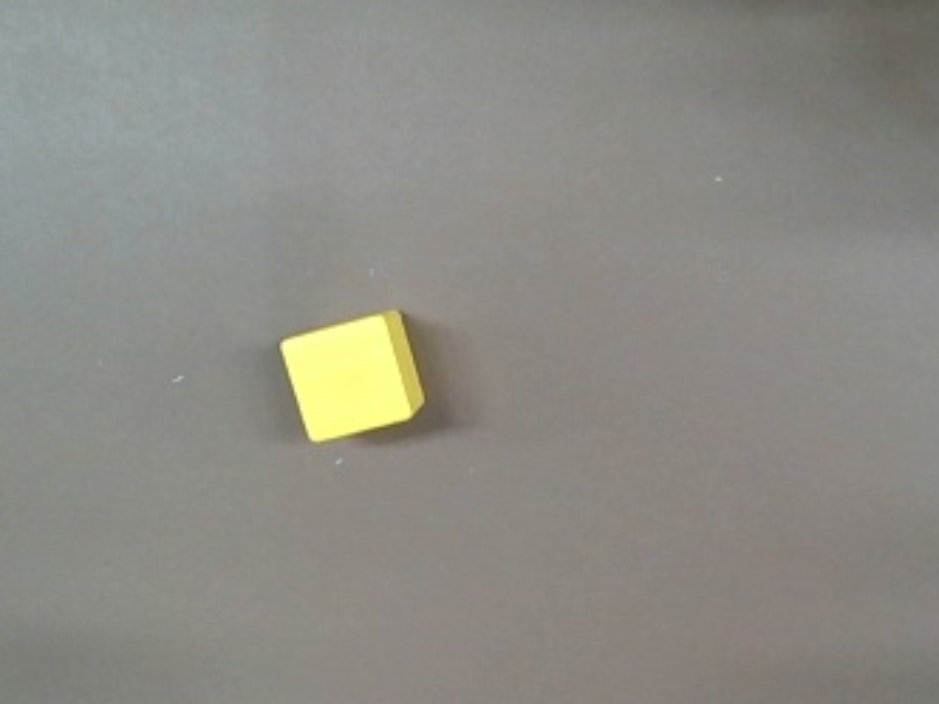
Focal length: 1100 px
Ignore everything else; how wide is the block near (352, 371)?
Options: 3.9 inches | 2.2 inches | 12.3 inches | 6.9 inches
2.2 inches
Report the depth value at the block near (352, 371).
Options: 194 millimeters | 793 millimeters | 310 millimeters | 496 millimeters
496 millimeters
